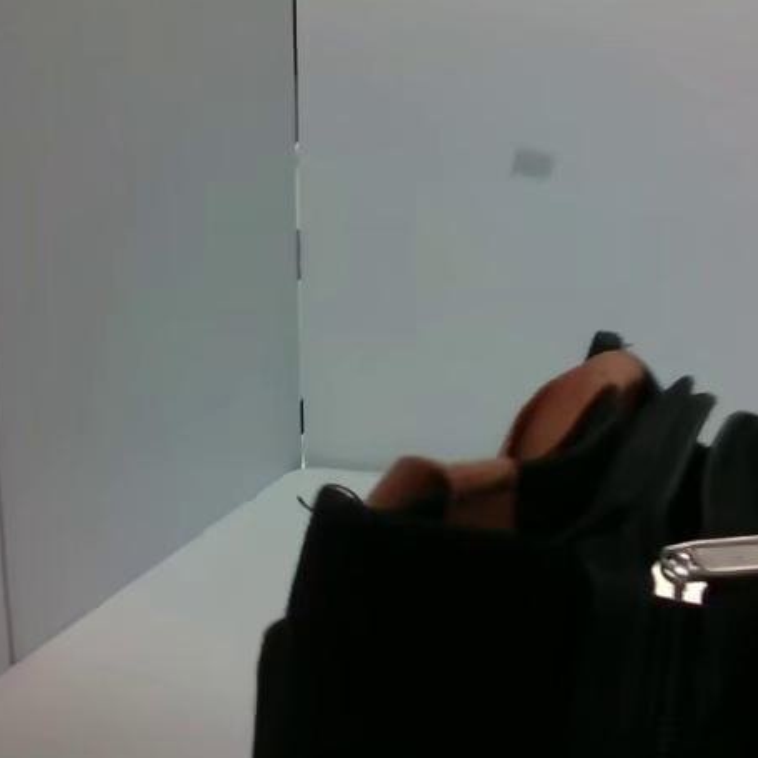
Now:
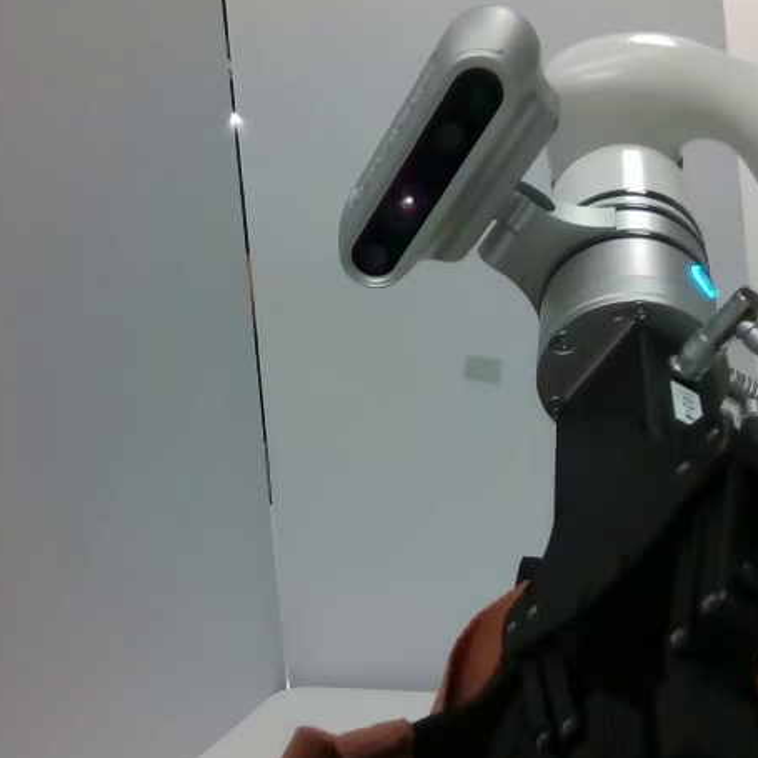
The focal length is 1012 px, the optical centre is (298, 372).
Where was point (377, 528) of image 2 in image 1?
[406, 320]
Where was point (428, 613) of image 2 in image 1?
[450, 406]
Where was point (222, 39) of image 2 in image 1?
out of view
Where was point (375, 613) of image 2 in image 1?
[396, 403]
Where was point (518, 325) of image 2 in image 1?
[578, 117]
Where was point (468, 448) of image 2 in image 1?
[509, 245]
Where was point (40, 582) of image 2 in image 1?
[77, 338]
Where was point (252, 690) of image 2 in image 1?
[271, 465]
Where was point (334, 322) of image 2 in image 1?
[382, 101]
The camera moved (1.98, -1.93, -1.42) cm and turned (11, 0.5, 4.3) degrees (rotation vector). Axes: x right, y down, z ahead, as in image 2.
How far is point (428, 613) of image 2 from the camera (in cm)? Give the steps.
In image 1: (450, 406)
Lens distortion: small
Without the rotation = (450, 406) rotated by (-11, -0.5, -4.3) degrees = (454, 592)
Shift in x = 454 − 428 = 26 px
Pixels from centre = 454 − 298 = 156 px
Depth = (focal length × move right − pixels from centre × move ahead) ÷ shift = (1012 × 1.98 − 156 × (-1.42)) ÷ 26 = (2003.76 − (-221.52)) ÷ 26 = 2225.28 ÷ 26 = 85.6 cm
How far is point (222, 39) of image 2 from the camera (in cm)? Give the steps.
In image 1: out of view, so can't triangulate
Depth by eye ≈ 89.2 cm
